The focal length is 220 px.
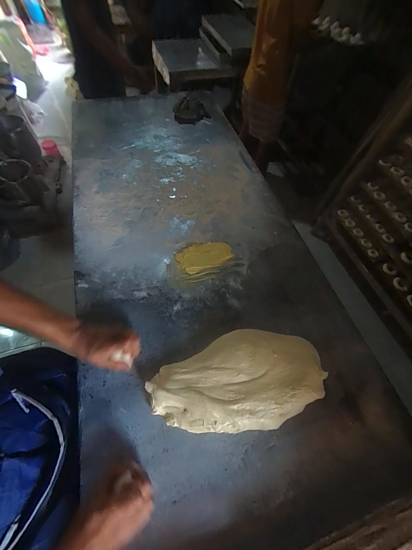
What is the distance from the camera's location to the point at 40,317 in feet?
1.305

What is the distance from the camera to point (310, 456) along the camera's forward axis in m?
0.396

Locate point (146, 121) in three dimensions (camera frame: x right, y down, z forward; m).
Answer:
(-0.270, -0.699, 0.987)

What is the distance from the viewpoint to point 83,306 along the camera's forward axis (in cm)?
49.7

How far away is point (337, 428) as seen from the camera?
41.6 cm

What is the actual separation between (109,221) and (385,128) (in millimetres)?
1541

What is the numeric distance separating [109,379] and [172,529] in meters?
0.255

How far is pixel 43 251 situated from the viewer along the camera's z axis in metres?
1.761

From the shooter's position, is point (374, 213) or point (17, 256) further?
point (17, 256)

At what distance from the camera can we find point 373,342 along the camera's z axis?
1.556 meters

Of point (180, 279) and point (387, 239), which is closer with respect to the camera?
point (180, 279)

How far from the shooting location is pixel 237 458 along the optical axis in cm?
38.9

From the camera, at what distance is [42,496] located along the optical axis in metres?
0.317

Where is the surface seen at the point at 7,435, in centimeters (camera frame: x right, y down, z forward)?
(-29.6, 23.9, 32.3)

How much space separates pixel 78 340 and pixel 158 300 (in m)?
0.176

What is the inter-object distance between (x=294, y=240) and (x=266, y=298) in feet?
0.709

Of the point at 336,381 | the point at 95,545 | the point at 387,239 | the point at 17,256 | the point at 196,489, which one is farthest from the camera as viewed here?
the point at 17,256

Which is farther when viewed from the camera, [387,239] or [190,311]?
[387,239]

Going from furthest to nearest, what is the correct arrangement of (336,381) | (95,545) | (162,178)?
(162,178) → (336,381) → (95,545)

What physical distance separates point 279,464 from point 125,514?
0.260m

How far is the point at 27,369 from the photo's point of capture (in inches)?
16.88

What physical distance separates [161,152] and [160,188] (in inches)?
8.30

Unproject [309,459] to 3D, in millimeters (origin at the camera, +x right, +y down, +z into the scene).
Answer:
(188, 337, 394)
